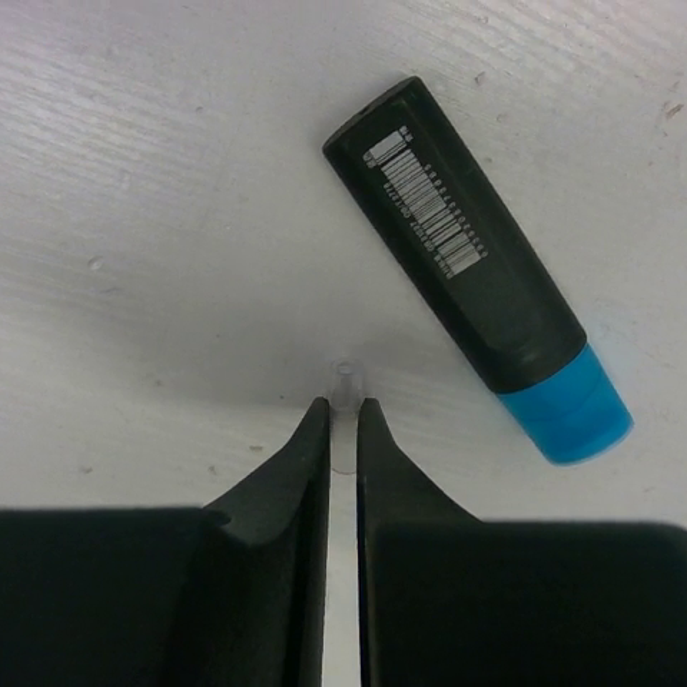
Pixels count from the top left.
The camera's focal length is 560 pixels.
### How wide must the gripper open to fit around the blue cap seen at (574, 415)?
25 millimeters

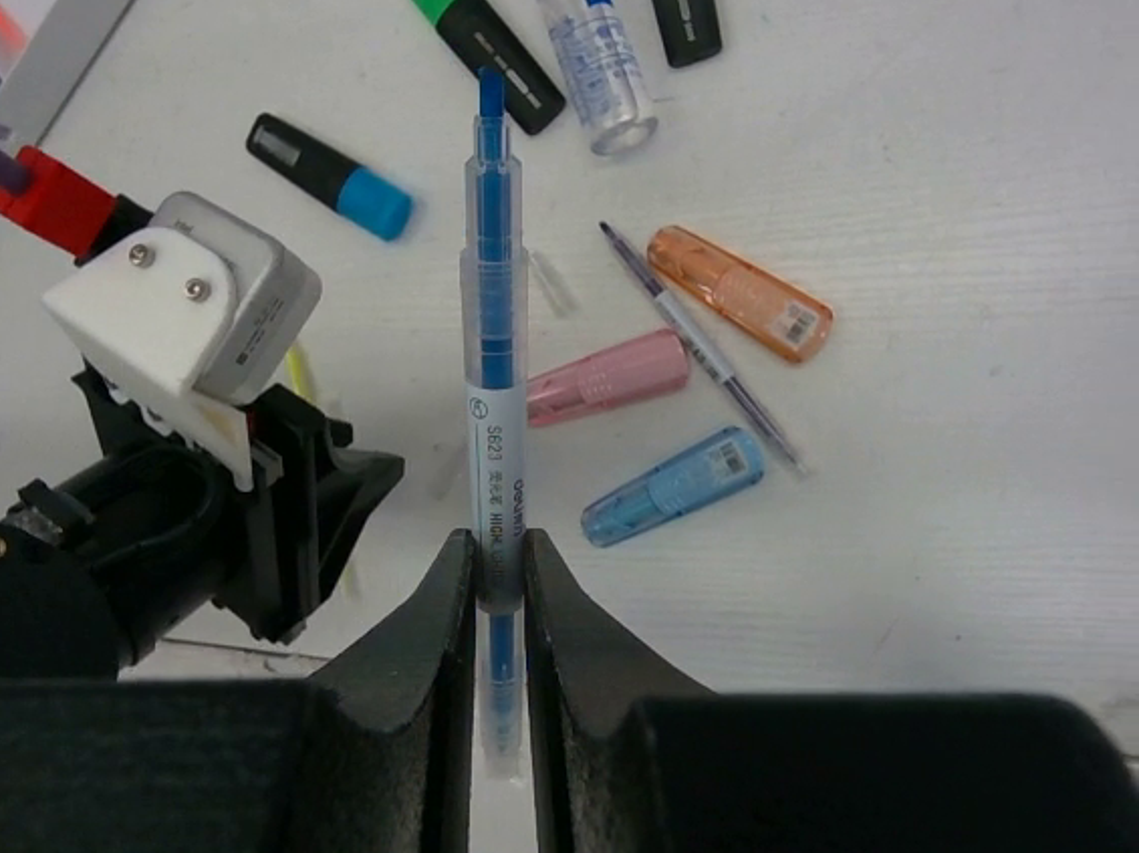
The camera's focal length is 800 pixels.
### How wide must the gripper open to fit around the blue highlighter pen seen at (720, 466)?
24 millimeters

